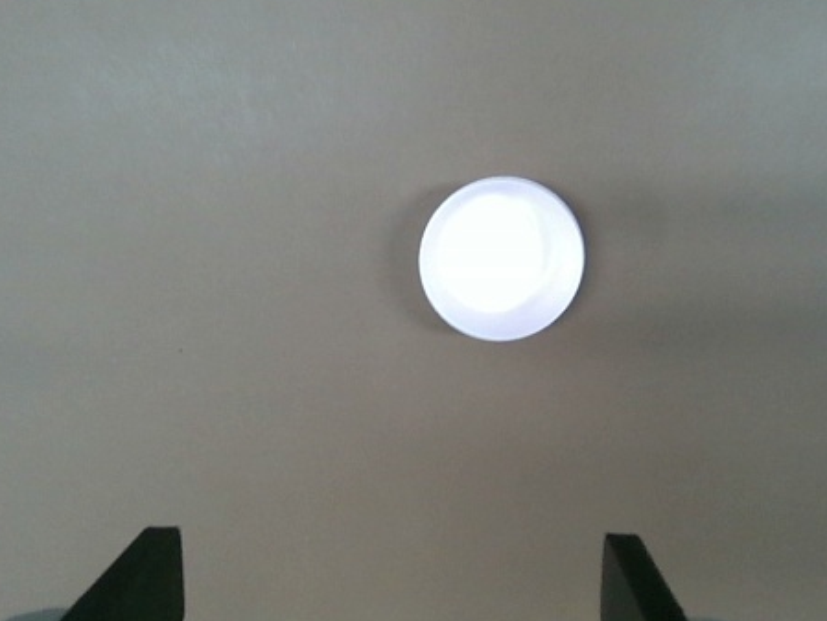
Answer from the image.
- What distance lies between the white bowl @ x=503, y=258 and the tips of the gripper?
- Roughly 414 mm.
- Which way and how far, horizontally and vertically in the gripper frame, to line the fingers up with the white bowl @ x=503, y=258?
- 61 mm to the right, 63 mm up.
